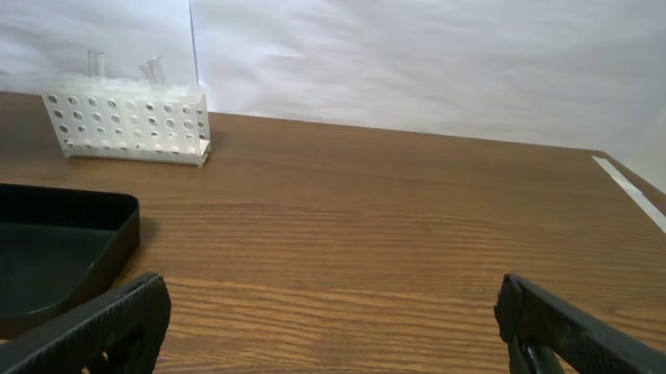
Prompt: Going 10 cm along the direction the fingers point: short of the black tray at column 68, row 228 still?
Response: yes

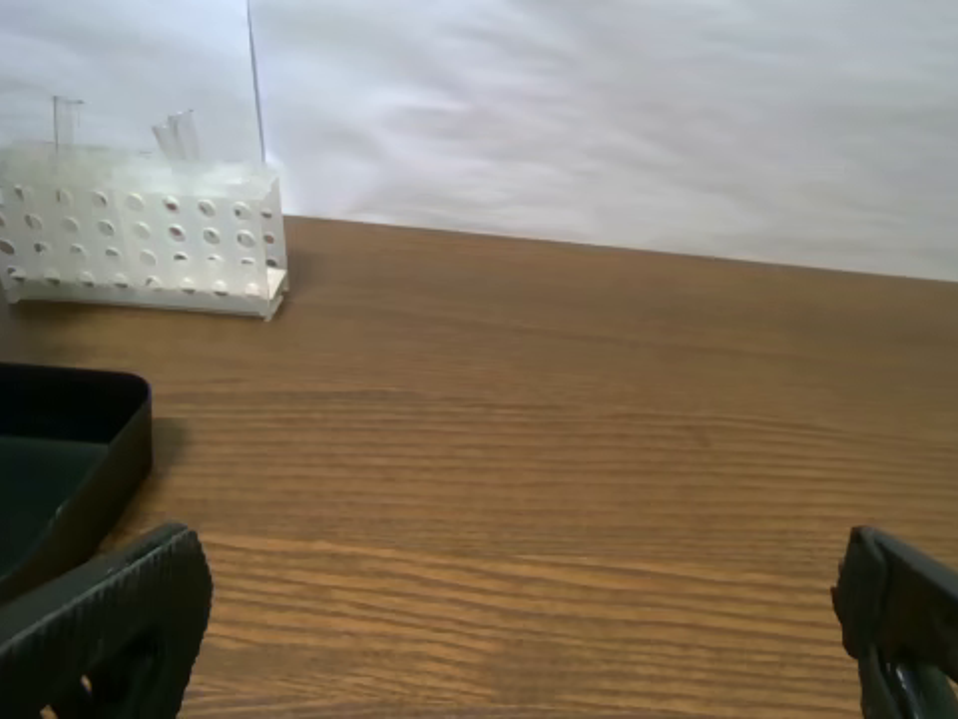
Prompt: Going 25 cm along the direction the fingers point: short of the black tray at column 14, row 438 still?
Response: no

